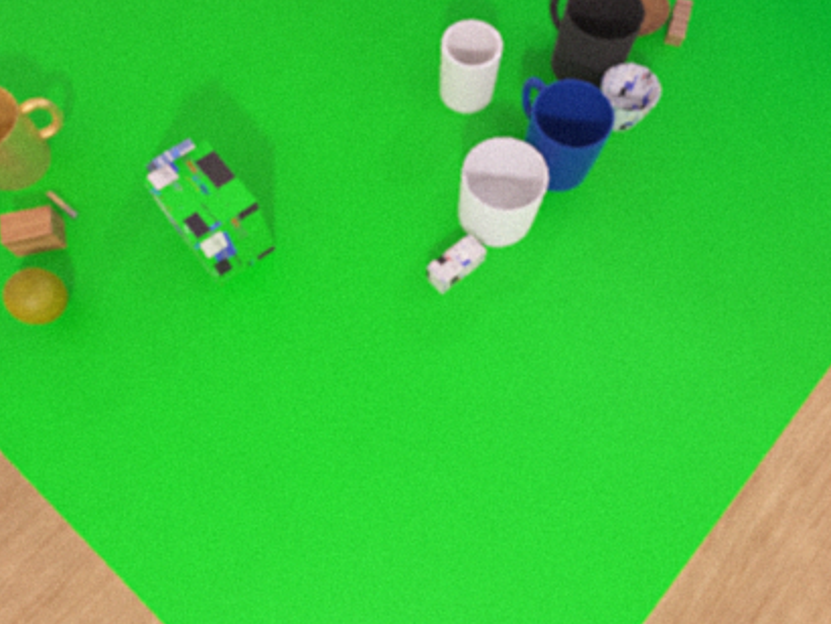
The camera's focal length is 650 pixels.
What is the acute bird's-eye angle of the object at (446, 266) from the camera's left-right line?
Roughly 40°.
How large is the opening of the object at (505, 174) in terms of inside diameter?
Roughly 84 mm.
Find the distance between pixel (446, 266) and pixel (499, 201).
Roughly 112 mm.
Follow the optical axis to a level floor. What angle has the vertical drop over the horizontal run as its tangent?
Roughly 68°.
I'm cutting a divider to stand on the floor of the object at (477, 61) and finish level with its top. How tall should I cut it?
Roughly 71 mm.
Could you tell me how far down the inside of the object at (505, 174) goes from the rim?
Roughly 70 mm.
